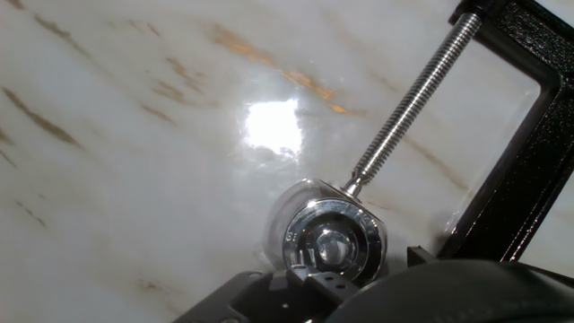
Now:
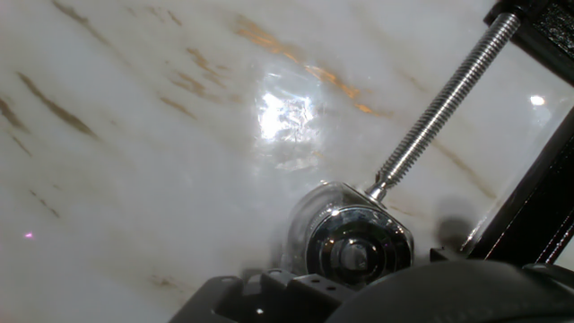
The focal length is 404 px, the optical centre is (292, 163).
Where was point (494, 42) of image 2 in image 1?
[458, 41]
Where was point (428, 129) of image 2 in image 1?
[398, 126]
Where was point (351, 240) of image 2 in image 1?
[325, 232]
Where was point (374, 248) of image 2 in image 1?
[347, 239]
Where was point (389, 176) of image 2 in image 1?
[364, 172]
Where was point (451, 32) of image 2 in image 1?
[418, 34]
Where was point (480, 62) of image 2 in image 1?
[445, 60]
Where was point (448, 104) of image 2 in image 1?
[417, 101]
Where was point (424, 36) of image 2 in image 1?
[392, 38]
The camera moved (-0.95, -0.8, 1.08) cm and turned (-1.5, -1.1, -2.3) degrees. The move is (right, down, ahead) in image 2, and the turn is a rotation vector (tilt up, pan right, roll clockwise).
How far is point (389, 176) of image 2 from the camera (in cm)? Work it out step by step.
In image 1: (364, 172)
Lens distortion: small
With the camera's turn undone = (364, 172) rotated by (1.5, 1.1, 2.3) degrees = (372, 164)
Parallax in x = 372 - 389 = -17 px
Pixels from centre = 372 - 292 = 80 px
Depth = (focal length · move right - pixels from centre · move ahead) / parallax = (404 · (-0.95) - 80 · 1.08) / (-17) = (-383.8 - 86.4) / (-17) = -470.2 / (-17) = 27.7 cm
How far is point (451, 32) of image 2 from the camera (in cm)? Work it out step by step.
In image 1: (418, 34)
Lens distortion: small
With the camera's turn undone = (418, 34) rotated by (1.5, 1.1, 2.3) degrees = (433, 27)
Parallax in x = 433 - 451 = -18 px
Pixels from centre = 433 - 292 = 141 px
Depth = (focal length · move right - pixels from centre · move ahead) / parallax = (404 · (-0.95) - 141 · 1.08) / (-18) = (-383.8 - 152.28) / (-18) = -536.08 / (-18) = 29.8 cm
